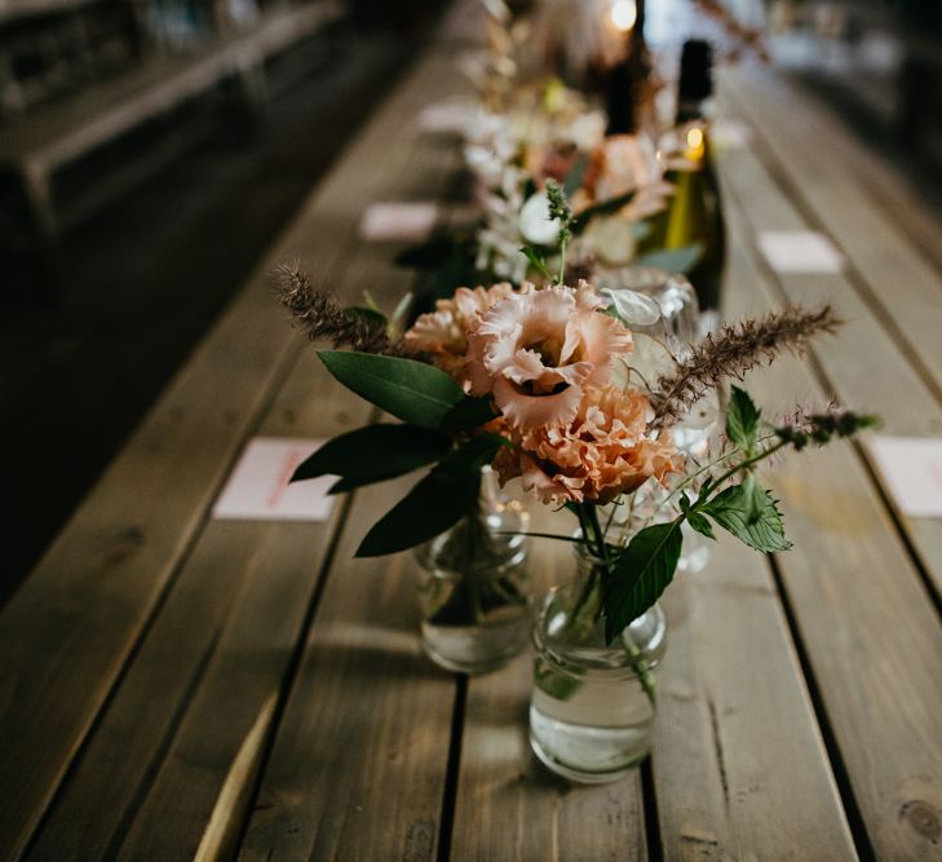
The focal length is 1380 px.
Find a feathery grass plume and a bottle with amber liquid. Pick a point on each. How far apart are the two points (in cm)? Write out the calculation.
Feathery grass plume: at (734, 357), depth ≈ 66.3 cm
Bottle with amber liquid: at (695, 180), depth ≈ 124.9 cm
Offset across the image ≈ 20.6 cm
Depth offset = 124.9 − 66.3 = 58.6 cm
Distance = √(offset across the image² + depth offset²) = √(20.6² + 58.6²) = 62.1 cm
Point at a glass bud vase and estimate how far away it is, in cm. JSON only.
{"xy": [592, 683], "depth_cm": 79.3}
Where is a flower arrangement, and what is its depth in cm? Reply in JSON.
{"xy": [561, 421], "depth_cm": 66.6}
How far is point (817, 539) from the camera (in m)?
1.018
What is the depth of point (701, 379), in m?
0.677
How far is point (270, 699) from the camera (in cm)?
87.2
